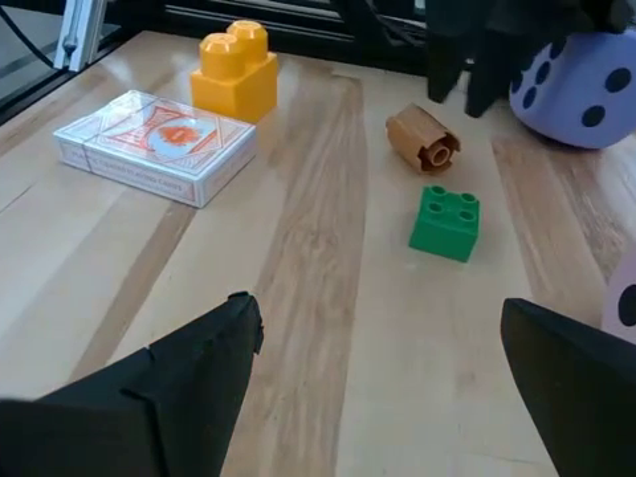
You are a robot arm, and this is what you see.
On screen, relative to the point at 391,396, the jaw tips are higher.
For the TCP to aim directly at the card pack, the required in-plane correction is 4.4 inches to the left and 0.8 inches up.
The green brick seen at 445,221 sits 4.8 inches from the gripper's fingertips.
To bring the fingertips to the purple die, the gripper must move 6.3 inches to the right, 2.1 inches up and 8.6 inches forward.
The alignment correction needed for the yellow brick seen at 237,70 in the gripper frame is 2.9 inches to the left and 2.4 inches up.
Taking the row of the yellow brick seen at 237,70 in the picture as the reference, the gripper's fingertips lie below it.
